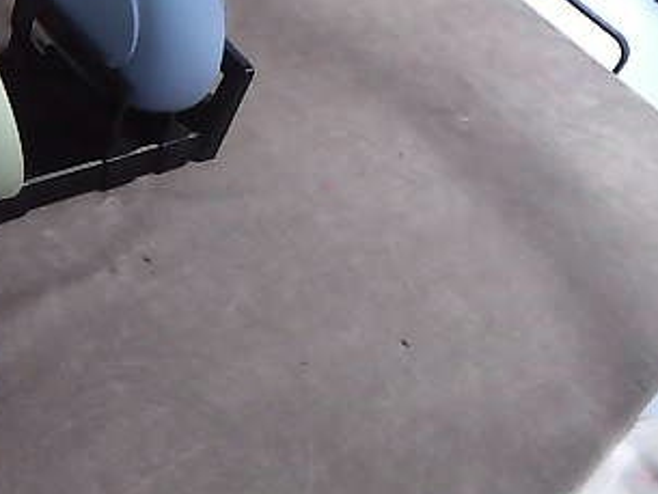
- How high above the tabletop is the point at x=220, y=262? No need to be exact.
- 0 cm.
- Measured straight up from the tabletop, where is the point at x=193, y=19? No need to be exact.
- 15 cm.
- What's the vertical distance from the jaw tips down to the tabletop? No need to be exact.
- 33 cm.
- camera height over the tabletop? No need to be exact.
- 42 cm.
